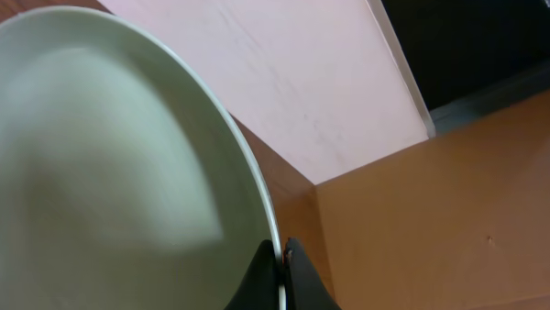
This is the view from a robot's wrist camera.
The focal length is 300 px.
the surface at (457,261) depth estimate = 0.620 m
measured distance the surface at (457,261) to the surface at (430,235) = 0.075 m
the surface at (430,235) distance to camera = 0.675 m
est. distance the surface at (65,105) to the surface at (522,106) = 0.915 m
viewer distance to the surface at (348,63) = 0.623 m
distance camera to the surface at (522,106) = 0.716 m
the surface at (390,242) → the surface at (456,207) length = 0.167 m
the surface at (456,207) depth (from camera) = 0.676 m
